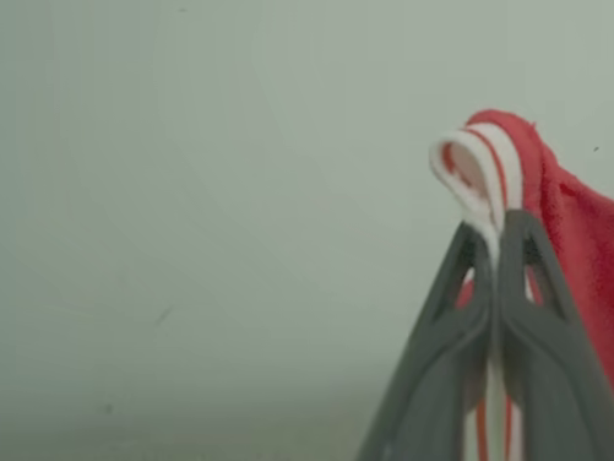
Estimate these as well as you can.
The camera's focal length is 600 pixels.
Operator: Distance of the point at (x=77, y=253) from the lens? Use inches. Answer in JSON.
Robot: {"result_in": 20.3}
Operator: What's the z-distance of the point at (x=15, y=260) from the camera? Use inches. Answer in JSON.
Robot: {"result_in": 19.9}
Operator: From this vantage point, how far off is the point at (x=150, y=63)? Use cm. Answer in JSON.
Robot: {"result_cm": 46.0}
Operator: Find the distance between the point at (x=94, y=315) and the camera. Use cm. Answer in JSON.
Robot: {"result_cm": 54.3}
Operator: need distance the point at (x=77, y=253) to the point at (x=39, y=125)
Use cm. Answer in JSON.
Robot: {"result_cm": 10.2}
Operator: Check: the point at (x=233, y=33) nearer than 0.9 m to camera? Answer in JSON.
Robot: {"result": true}
